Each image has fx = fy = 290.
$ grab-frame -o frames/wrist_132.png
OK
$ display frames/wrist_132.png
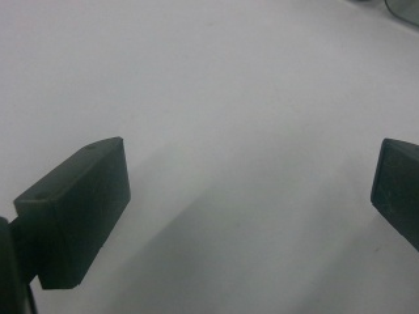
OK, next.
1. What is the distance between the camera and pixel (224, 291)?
About 96 millimeters
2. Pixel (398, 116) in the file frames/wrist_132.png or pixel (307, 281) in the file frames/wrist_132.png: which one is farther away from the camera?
Pixel (398, 116) in the file frames/wrist_132.png
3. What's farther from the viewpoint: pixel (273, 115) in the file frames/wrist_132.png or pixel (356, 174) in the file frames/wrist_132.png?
Pixel (273, 115) in the file frames/wrist_132.png
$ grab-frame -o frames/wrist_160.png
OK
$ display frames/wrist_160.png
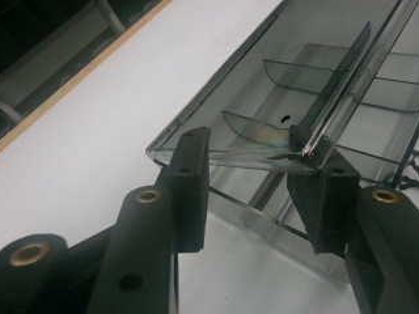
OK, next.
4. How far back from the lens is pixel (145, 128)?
About 271 millimeters
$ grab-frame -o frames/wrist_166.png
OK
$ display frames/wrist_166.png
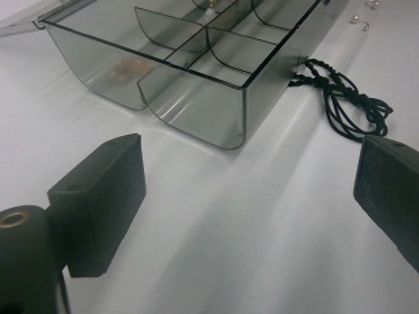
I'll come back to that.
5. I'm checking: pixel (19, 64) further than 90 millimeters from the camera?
Yes
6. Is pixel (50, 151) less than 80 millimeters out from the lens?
No
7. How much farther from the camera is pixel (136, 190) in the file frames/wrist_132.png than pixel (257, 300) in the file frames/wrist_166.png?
23 millimeters
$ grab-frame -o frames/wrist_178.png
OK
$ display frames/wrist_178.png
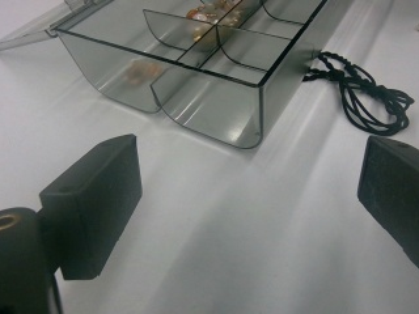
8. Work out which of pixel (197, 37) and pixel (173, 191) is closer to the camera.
Pixel (173, 191)
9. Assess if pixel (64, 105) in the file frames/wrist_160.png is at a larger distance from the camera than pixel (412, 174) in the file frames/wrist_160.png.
Yes
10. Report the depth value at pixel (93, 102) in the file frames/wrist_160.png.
About 337 millimeters
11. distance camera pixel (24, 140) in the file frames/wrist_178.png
About 174 millimeters
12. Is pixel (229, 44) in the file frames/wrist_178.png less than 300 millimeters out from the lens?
Yes
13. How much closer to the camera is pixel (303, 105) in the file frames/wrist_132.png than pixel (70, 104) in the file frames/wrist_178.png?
55 millimeters
